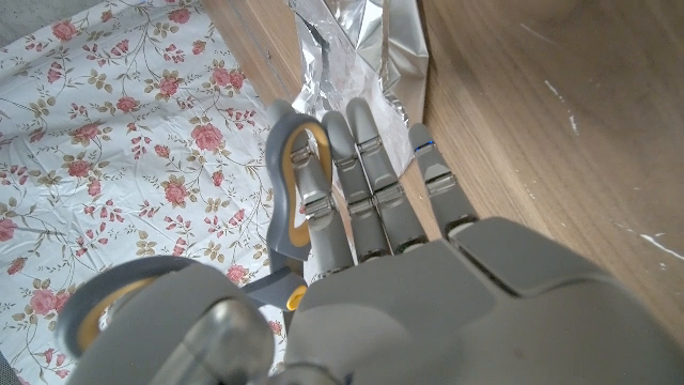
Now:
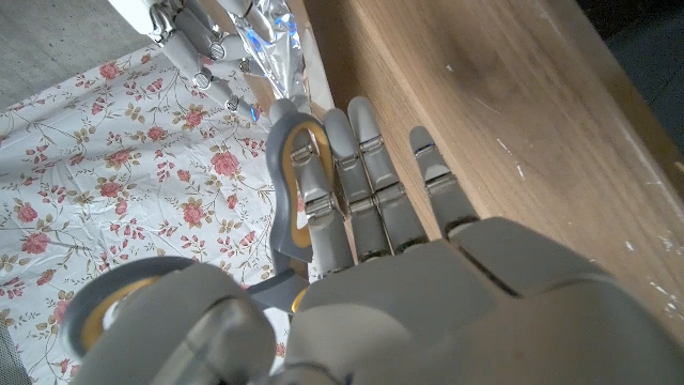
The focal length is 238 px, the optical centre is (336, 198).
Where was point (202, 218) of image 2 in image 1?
[186, 197]
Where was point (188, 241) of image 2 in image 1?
[172, 222]
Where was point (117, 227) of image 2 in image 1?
[91, 209]
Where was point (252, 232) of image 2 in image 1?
[242, 210]
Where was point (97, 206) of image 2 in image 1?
[67, 187]
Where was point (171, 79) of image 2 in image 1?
[138, 41]
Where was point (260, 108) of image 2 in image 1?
[243, 74]
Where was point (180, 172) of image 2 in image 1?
[157, 148]
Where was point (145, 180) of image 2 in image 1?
[119, 157]
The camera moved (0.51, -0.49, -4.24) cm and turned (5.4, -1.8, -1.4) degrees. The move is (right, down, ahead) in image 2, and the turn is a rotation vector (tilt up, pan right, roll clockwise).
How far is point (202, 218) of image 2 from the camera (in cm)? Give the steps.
Same point in image 1: (186, 197)
Lens distortion: small
Corrected for the turn = (186, 197) rotated by (-5.4, 1.8, 1.4) degrees = (196, 216)
Parallax in x = 196 − 202 = -6 px, too small to triangulate
Estimated depth ≈ 75.8 cm
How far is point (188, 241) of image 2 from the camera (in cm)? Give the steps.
Same point in image 1: (172, 222)
Lens distortion: small
Corrected for the turn = (172, 222) rotated by (-5.4, 1.8, 1.4) degrees = (180, 240)
Parallax in x = 180 − 188 = -8 px, too small to triangulate
Estimated depth ≈ 73.7 cm
